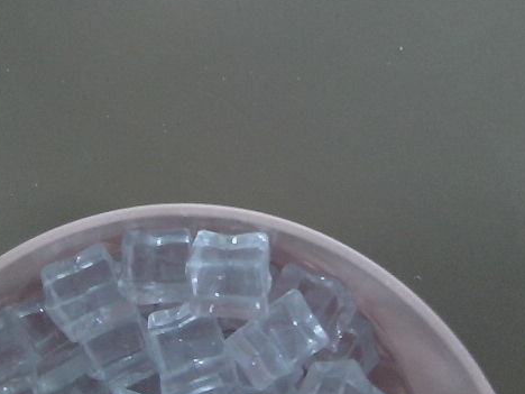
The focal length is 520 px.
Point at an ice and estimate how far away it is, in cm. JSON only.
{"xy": [228, 266], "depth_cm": 16.1}
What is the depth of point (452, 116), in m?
0.25
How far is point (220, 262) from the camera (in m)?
0.16
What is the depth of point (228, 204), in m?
0.25
